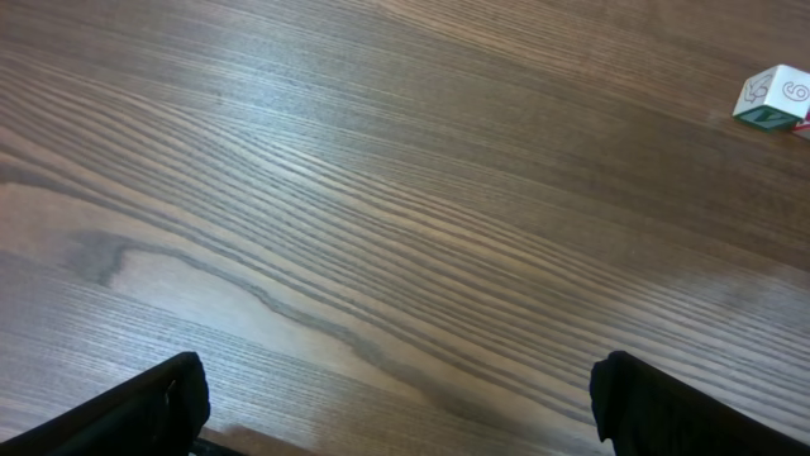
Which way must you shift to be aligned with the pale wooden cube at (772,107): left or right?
right
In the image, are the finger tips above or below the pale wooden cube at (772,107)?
below
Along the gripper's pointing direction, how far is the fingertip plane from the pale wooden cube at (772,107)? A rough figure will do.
22 centimeters
